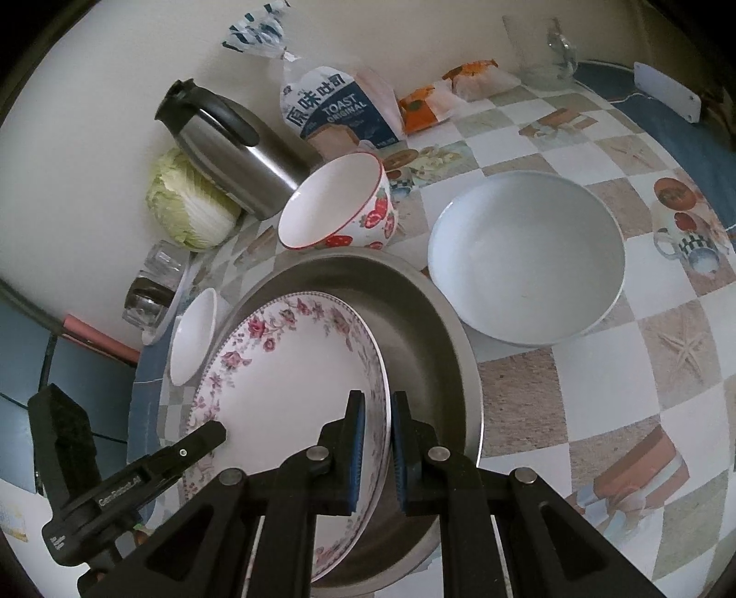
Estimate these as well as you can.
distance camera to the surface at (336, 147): 0.330 metres
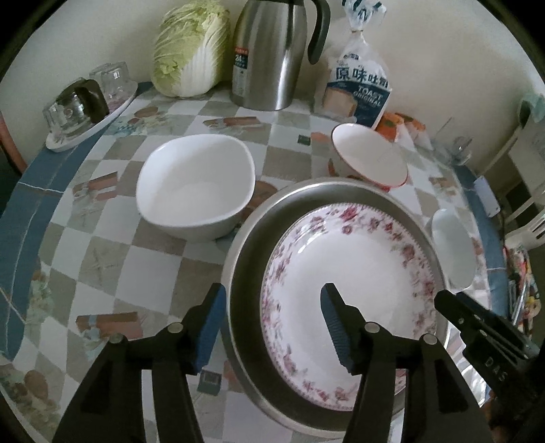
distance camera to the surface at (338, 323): 0.083 metres
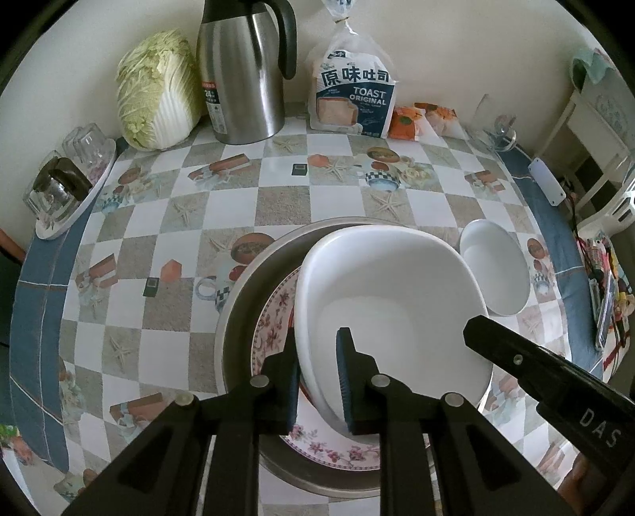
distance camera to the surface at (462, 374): 0.119 metres
